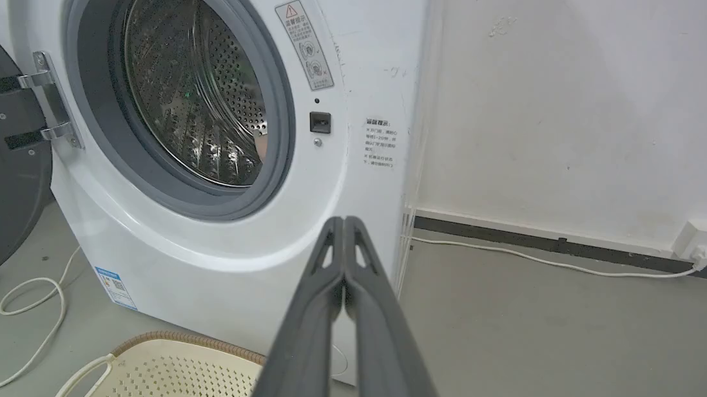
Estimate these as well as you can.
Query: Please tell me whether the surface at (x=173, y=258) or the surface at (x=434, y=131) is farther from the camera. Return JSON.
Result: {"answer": "surface at (x=434, y=131)"}
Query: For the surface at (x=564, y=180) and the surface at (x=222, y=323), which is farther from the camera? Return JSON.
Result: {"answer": "surface at (x=564, y=180)"}
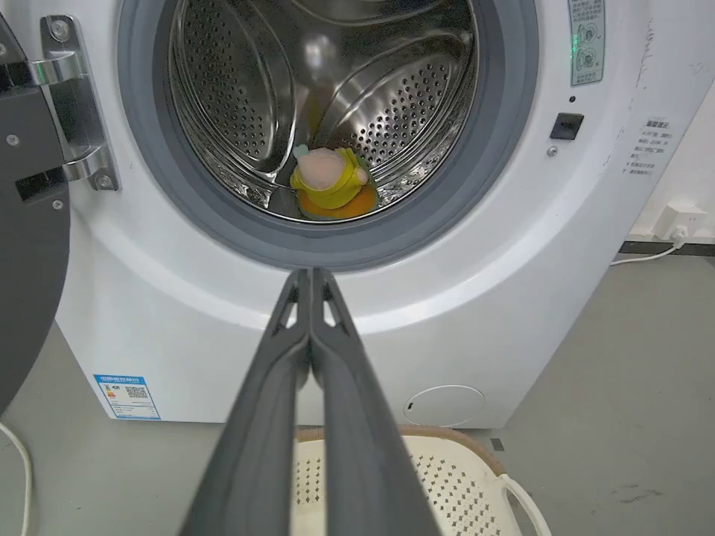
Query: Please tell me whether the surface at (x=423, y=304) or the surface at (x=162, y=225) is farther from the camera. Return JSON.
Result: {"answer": "surface at (x=423, y=304)"}
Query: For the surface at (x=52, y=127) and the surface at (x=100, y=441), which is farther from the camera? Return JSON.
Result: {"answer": "surface at (x=100, y=441)"}
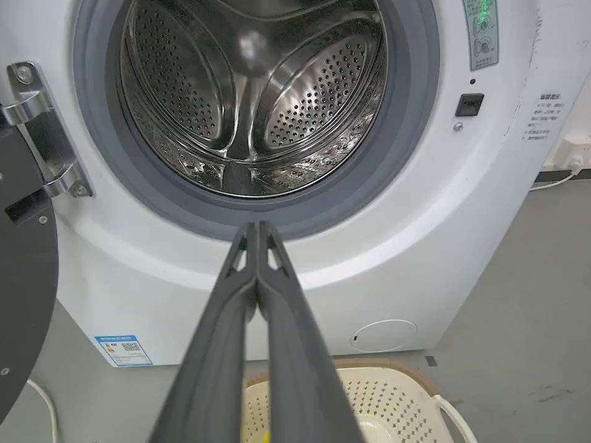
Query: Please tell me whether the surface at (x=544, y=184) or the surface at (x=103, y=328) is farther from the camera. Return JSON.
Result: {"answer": "surface at (x=544, y=184)"}
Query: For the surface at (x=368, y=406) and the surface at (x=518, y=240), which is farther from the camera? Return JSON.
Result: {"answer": "surface at (x=518, y=240)"}
